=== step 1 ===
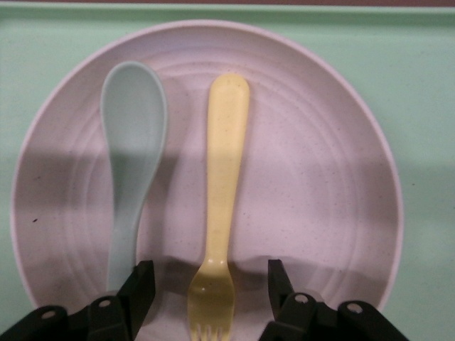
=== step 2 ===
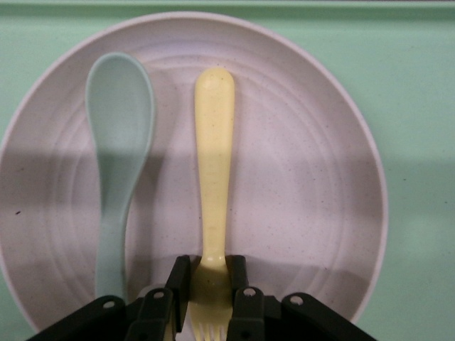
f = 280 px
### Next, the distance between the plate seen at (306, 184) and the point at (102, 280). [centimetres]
12.5

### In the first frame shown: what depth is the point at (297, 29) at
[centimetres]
15.4

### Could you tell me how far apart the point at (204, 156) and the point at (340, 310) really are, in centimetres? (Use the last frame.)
10.9

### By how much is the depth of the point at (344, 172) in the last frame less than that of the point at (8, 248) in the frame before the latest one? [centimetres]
2.5

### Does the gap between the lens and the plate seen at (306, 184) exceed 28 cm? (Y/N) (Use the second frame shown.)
N

